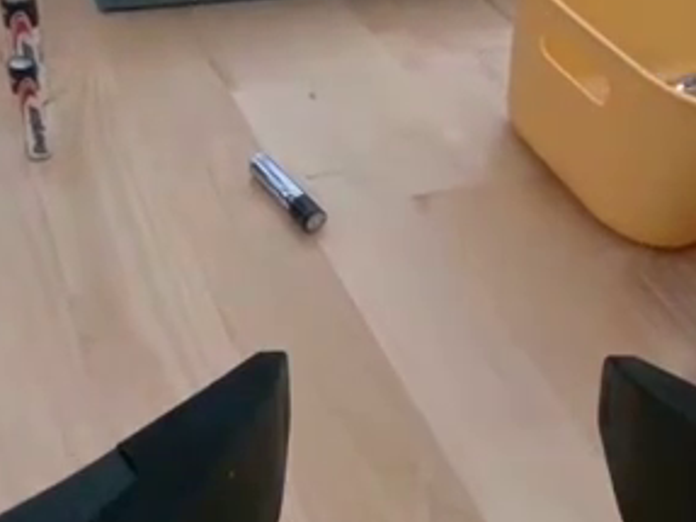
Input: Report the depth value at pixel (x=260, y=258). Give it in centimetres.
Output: 29.3 cm
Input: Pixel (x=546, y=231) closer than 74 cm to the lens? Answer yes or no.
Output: yes
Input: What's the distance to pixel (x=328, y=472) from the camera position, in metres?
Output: 0.233 m
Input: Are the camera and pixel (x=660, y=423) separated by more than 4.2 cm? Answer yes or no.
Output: yes
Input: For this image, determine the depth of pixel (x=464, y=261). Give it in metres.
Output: 0.304 m
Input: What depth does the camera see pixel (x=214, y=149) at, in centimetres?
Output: 33.8 cm
